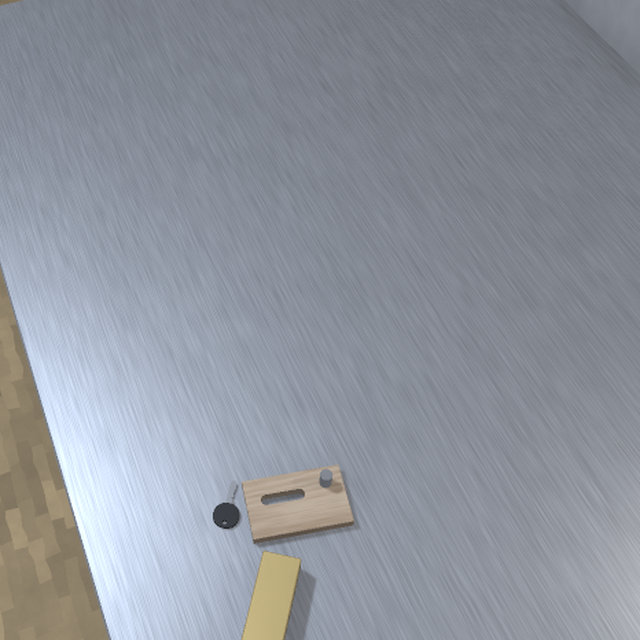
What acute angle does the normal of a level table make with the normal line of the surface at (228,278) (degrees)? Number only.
0
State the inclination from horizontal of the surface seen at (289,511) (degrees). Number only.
0
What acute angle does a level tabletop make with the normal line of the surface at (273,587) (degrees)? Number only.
90
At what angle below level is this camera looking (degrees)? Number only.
52
